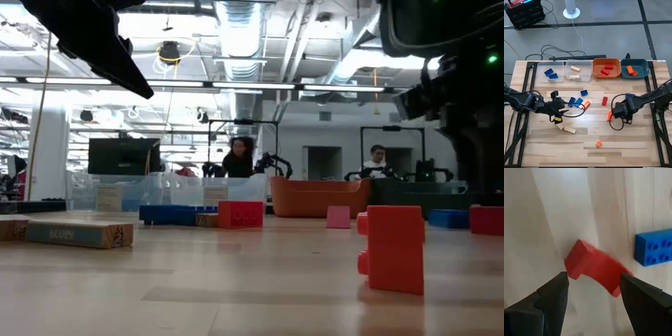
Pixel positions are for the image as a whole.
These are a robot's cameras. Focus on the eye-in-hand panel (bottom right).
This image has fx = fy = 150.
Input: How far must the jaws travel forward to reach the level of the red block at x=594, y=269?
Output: I'd say 33 mm.
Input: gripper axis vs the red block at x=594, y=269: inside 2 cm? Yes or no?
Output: yes
